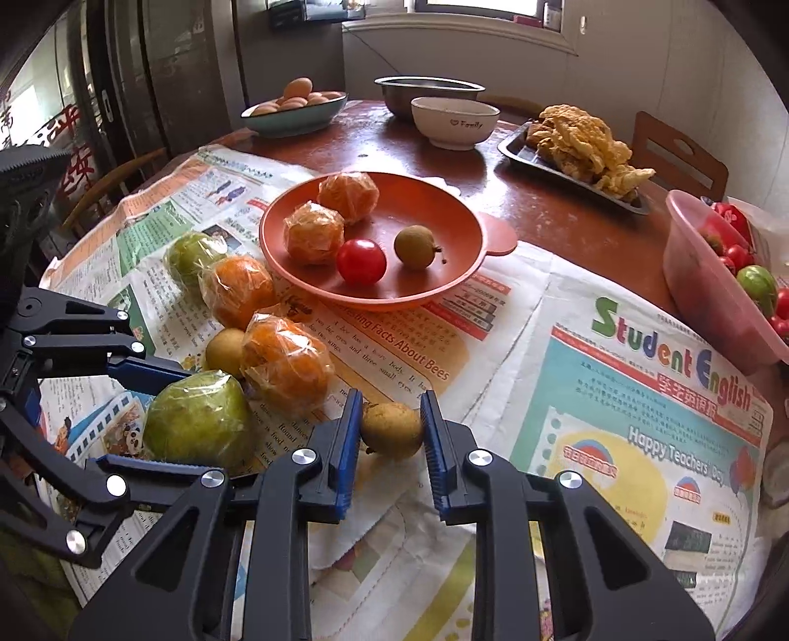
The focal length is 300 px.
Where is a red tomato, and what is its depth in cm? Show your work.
Position in the image: (360, 257)
Edges: (336, 262), (386, 262)
Size in pixels = 386 - 336 = 50 px
Actual size: about 2.8 cm
Distance from the camera = focal length * actual size / size in pixels = 300 * 2.8 / 50 = 16.8 cm
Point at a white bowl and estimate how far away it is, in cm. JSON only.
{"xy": [453, 123], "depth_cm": 28.5}
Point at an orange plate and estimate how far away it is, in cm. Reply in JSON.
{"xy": [467, 236], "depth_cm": 18.4}
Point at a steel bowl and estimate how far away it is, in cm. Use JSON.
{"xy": [401, 89], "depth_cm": 35.9}
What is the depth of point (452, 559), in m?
0.092
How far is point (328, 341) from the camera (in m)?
0.156
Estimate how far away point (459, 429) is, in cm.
9.5
